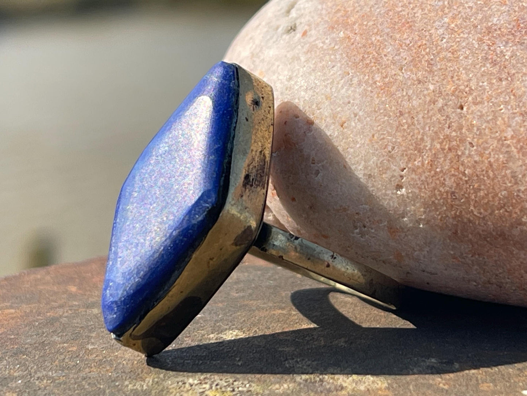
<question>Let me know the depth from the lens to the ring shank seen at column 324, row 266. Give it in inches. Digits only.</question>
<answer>3.7</answer>
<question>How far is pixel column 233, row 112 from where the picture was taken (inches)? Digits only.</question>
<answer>3.5</answer>
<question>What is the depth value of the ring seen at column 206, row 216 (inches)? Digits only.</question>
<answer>3.3</answer>
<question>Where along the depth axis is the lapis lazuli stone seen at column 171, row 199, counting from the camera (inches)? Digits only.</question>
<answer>3.4</answer>
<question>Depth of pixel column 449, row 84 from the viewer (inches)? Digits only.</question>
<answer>3.5</answer>
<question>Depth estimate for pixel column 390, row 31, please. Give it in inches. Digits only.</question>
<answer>3.7</answer>
